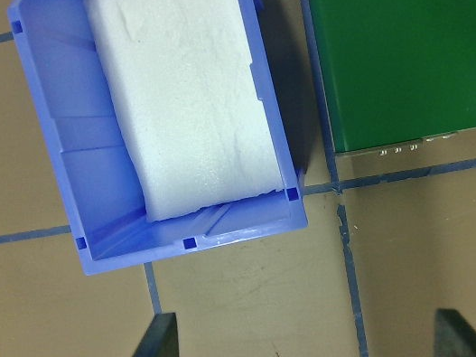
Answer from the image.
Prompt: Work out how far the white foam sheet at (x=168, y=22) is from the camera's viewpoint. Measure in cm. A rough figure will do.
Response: about 44 centimetres

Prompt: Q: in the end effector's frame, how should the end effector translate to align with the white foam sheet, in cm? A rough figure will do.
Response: left by 12 centimetres, up by 18 centimetres

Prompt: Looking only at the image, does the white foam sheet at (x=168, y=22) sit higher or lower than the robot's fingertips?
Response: higher

